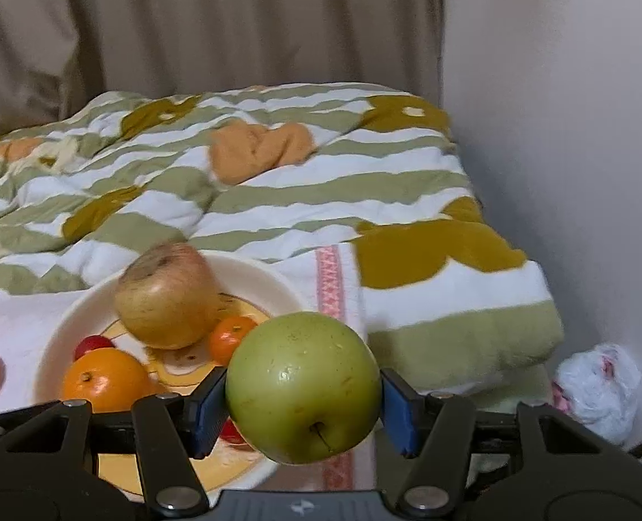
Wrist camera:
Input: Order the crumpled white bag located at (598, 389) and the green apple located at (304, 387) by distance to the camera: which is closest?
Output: the green apple
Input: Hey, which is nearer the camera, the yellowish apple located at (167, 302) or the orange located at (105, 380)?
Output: the orange
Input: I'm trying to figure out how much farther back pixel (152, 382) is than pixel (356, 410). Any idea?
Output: 0.113 m
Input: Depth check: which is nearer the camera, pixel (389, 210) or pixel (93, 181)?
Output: pixel (389, 210)
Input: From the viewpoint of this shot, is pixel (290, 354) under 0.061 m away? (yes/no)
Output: no
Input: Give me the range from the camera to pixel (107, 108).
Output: 1.089 m
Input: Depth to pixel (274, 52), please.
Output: 1.233 m
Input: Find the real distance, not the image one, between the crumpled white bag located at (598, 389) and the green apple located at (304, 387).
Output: 0.585 m
